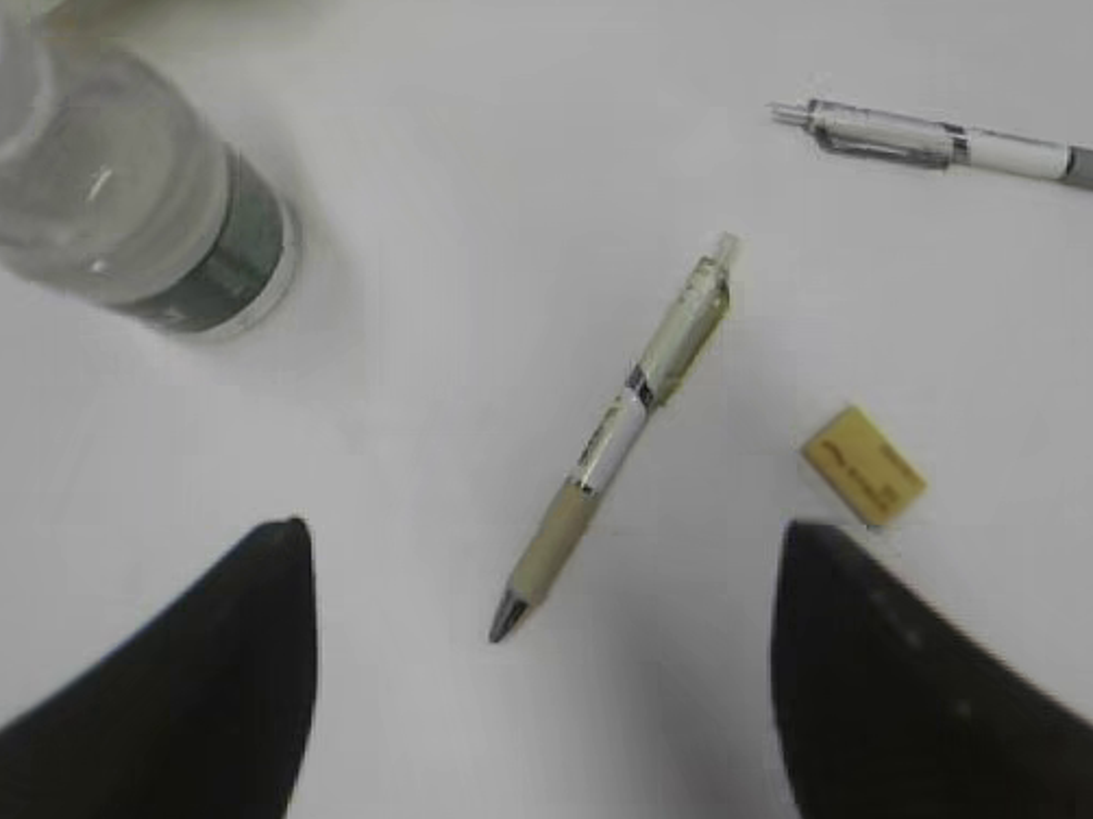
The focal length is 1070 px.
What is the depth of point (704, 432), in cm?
34.5
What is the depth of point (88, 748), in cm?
7.5
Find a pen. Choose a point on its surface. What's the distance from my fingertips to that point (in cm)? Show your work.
Where the fingertips would meet: at (542, 625), depth ~ 12.0 cm
Pen: at (689, 323), depth ~ 34.4 cm
Forward = object depth - fingertip depth = 34.4 - 12.0 = 22.4 cm
Right of the fingertips ~ 5.2 cm
Down from the fingertips ~ -3.1 cm
Distance = sqrt(forward**2 + right**2 + down**2) = sqrt(22.4**2 + 5.2**2 + (-3.1)**2) = 23.2 cm
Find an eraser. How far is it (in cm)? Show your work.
Location: (854, 458)
Edges: (827, 428), (903, 511)
Apparent size = sqrt((903 - 827)**2 + (511 - 428)**2) = 113 px
Real size ~ 3.3 cm
Distance from the camera = focal length * real size / apparent size = 1070 * 3.3 / 113 = 31.2 cm
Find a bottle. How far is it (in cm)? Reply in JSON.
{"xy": [75, 164], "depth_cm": 24.2}
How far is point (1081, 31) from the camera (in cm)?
36.0
